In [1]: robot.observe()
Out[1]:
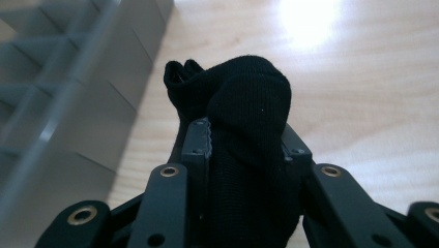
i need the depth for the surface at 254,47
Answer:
220 mm
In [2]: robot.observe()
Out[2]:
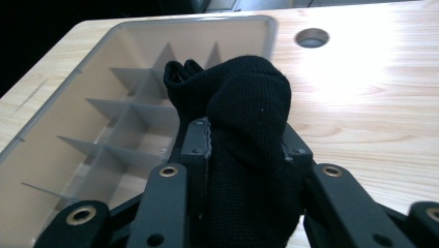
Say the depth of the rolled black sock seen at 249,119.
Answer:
81 mm
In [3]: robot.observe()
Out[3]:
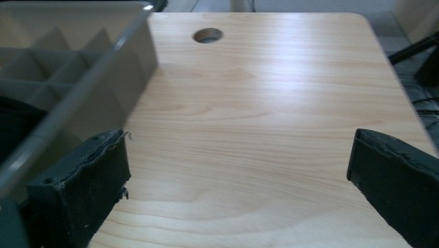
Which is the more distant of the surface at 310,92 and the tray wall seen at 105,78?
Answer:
the surface at 310,92
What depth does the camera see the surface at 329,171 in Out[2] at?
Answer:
71 mm
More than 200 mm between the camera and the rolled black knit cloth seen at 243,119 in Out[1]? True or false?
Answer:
false
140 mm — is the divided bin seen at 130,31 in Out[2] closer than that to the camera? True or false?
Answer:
false
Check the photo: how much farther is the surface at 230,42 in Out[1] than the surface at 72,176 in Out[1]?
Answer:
89 mm
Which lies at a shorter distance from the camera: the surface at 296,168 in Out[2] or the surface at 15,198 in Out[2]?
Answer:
the surface at 296,168 in Out[2]
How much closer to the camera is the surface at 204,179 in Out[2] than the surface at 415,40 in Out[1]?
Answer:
110 mm
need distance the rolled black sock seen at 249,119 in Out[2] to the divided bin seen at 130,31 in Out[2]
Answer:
319 mm
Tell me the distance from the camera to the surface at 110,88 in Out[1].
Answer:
172 mm
